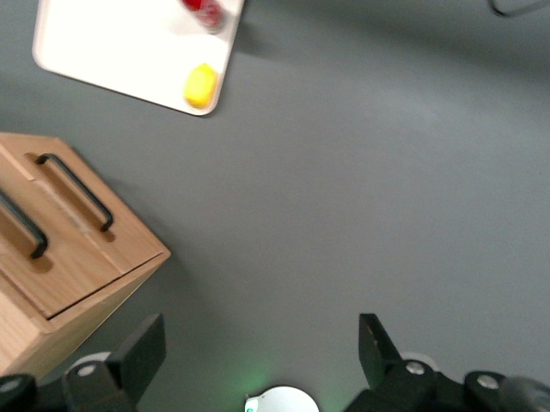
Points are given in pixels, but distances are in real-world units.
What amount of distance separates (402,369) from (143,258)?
1.957 feet

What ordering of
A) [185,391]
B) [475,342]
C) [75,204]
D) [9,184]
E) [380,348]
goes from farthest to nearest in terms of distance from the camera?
[185,391] → [475,342] → [75,204] → [9,184] → [380,348]

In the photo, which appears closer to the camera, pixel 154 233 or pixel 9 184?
pixel 9 184

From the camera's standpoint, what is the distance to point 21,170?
0.515 meters

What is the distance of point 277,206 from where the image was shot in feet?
2.192

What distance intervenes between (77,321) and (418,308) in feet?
1.997

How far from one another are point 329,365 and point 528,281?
0.437 meters

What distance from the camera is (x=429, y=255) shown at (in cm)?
65.8

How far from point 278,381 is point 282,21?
74.2 cm

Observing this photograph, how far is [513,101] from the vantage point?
602 millimetres

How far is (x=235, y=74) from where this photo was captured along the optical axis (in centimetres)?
63.6

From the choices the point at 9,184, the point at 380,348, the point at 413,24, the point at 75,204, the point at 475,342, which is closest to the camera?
the point at 380,348

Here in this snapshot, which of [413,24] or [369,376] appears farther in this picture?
[413,24]

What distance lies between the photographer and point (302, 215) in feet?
2.187

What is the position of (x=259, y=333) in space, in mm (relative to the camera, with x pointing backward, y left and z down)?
(-713, 41, 275)

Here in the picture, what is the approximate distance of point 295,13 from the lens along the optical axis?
610 mm

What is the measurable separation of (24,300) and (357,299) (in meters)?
0.555

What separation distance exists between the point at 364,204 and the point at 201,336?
1.483ft

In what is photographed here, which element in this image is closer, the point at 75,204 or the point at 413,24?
the point at 75,204

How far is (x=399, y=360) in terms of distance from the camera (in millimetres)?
102

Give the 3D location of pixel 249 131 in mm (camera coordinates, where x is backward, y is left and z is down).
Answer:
(-650, 57, -147)

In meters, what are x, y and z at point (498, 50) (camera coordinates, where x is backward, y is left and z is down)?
(-0.591, -0.397, -0.283)

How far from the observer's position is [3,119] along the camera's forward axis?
2.256 ft
